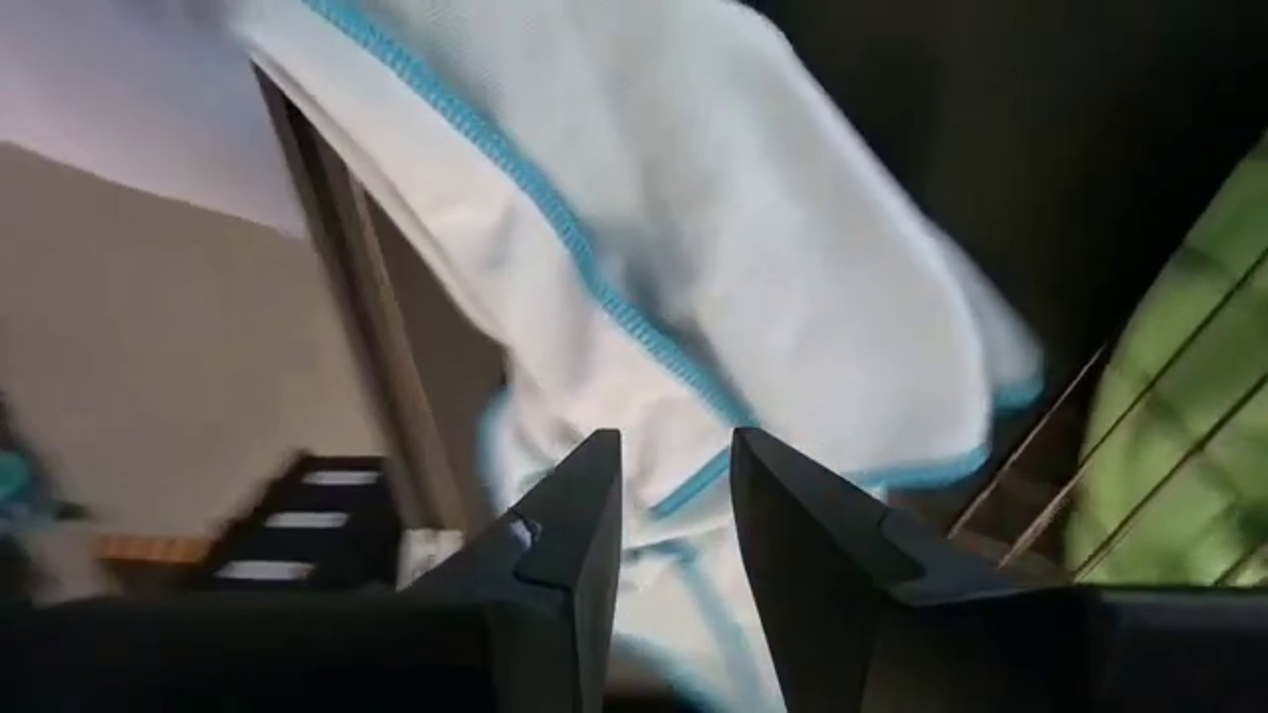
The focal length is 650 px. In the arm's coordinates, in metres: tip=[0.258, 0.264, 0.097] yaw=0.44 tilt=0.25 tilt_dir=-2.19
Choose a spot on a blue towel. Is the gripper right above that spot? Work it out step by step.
Blue towel: at (724, 258)
Where the gripper would land: (733, 298)
Gap right in the picture ≈ -0.003 m
Gap up in the picture ≈ 0.010 m
Picture right, in the arm's axes = (cos(yaw), sin(yaw)) = (cos(0.44), sin(0.44)) = (0.905, 0.426)
Picture up, in the arm's axes = (-sin(yaw), cos(yaw)) = (-0.426, 0.905)
Move = gap right × picture right + gap up × picture up = -0.003 × (0.905, 0.426) + 0.010 × (-0.426, 0.905) = (-0.007, 0.008) m
Target = tip + move = (0.258, 0.264) + (-0.007, 0.008) = (0.251, 0.272) m
Distance to move = √((-0.007)² + 0.008²) = 0.011 m
Lined up (within 0.02 m)? 0.011 < 0.02, so yes
